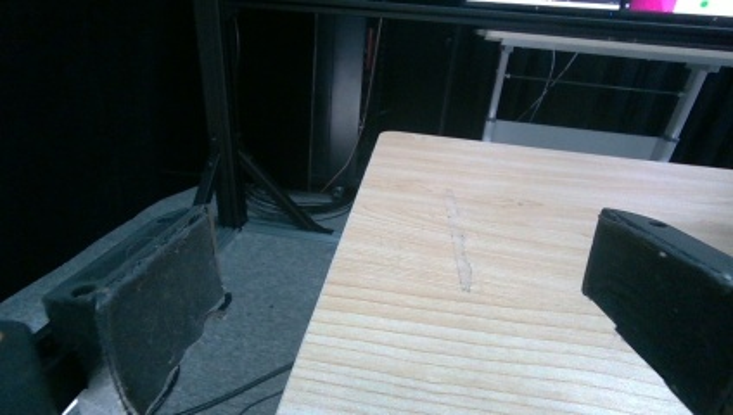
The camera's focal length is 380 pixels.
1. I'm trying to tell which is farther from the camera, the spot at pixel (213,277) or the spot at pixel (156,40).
spot at pixel (156,40)
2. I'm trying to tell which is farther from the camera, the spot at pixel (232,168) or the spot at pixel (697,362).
spot at pixel (232,168)
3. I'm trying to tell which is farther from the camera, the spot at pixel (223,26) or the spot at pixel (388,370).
spot at pixel (223,26)
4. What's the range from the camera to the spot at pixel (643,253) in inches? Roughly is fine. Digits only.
3
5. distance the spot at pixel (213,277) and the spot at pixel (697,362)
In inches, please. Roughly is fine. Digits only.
4
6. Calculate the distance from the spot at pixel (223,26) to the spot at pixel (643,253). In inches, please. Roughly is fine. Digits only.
39
